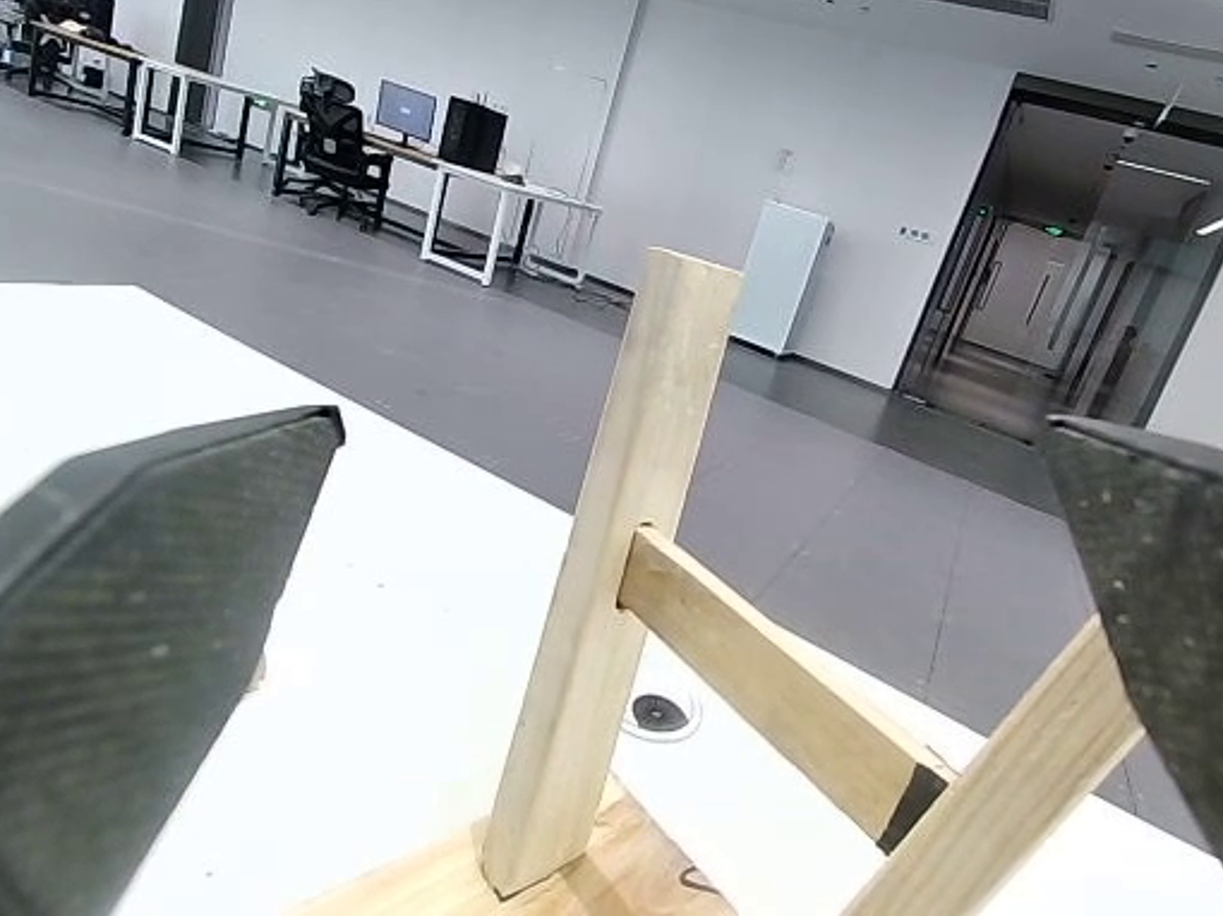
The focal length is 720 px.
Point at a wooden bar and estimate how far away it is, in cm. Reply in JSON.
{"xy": [869, 766], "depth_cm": 18.5}
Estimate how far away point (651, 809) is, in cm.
31.2
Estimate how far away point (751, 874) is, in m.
0.297
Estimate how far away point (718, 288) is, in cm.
23.7
